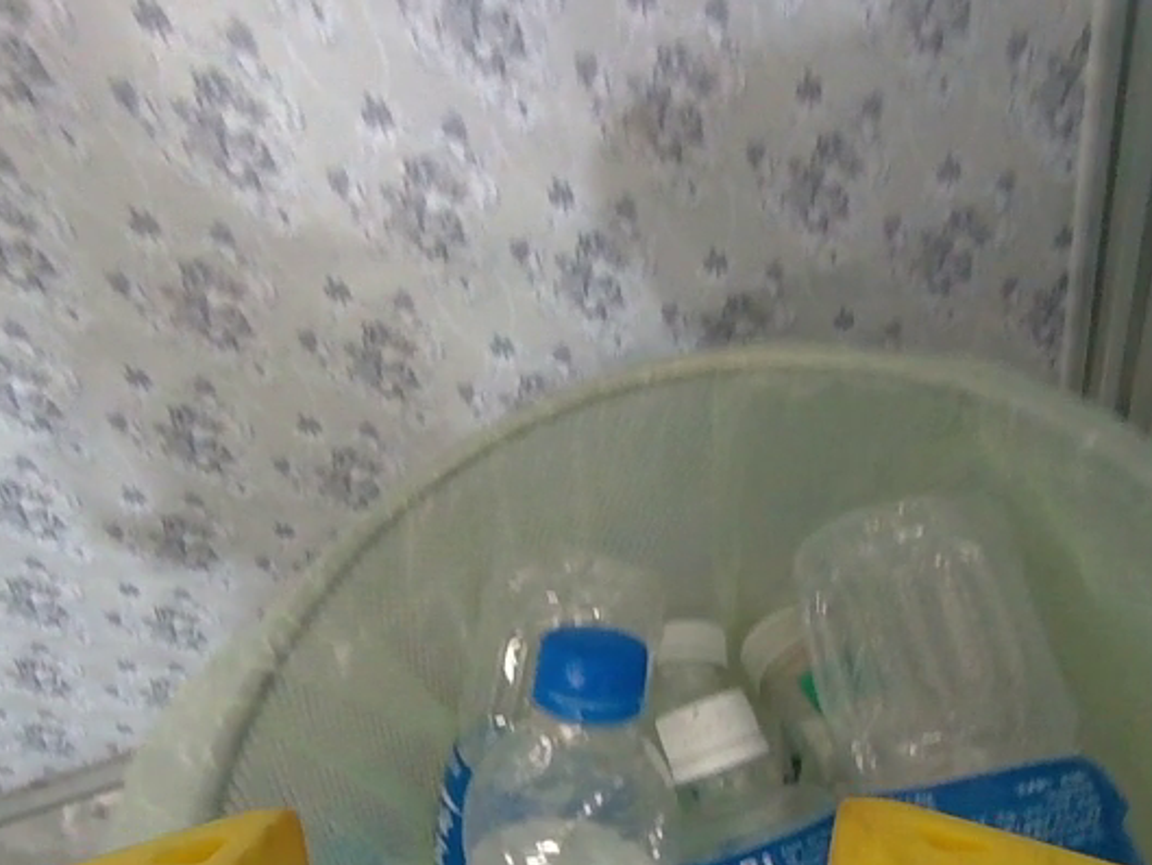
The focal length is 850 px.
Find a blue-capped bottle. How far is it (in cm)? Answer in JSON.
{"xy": [569, 805], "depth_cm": 22.4}
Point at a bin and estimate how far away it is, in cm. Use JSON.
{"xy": [695, 467], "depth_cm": 29.3}
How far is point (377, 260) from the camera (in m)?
0.400
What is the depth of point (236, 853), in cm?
7.8
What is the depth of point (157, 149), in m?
0.351
